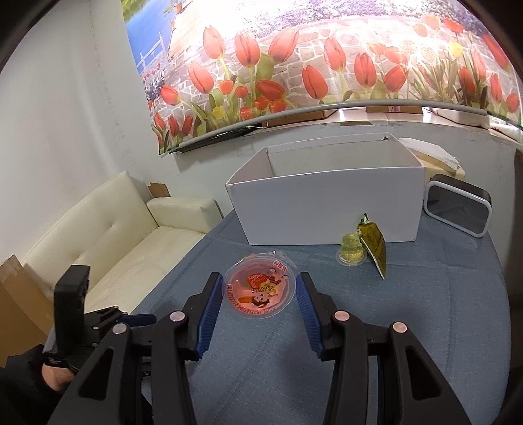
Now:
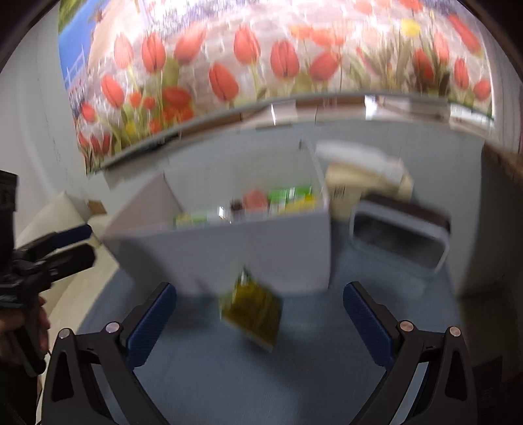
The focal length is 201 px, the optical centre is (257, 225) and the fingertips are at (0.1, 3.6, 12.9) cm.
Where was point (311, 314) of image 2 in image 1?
[406, 256]
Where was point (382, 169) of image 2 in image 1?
[444, 158]
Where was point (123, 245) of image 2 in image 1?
[244, 192]
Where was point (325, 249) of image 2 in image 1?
[420, 199]
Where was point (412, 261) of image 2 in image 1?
[467, 228]
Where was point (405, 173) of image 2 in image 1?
[459, 165]
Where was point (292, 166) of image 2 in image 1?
[378, 152]
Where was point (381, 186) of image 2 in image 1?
[444, 171]
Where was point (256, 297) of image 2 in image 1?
[376, 232]
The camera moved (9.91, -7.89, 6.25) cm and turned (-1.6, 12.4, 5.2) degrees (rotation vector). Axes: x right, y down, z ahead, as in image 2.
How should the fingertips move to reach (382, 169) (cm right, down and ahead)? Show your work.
Same point in image 1: (444, 158)
Lens distortion: too large to triangulate
Depth by eye ≈ 21.5 cm
Right of the camera ≈ 16.0 cm
Down from the camera ≈ -7.2 cm
From the fingertips = (right, down, depth) − fingertips = (16.0, -7.2, 21.5) − (0.1, 3.6, 12.9) = (15.9, -10.8, 8.6) cm
Between the fingers? no
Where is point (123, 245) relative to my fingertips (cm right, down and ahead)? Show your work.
Same point in image 1: (244, 192)
Lens distortion: too large to triangulate
Depth by eye ≈ 20.3 cm
Right of the camera ≈ -16.2 cm
Down from the camera ≈ 2.3 cm
From the fingertips = (right, down, depth) − fingertips = (-16.2, 2.3, 20.3) − (0.1, 3.6, 12.9) = (-16.3, -1.3, 7.4) cm
Between the fingers? no
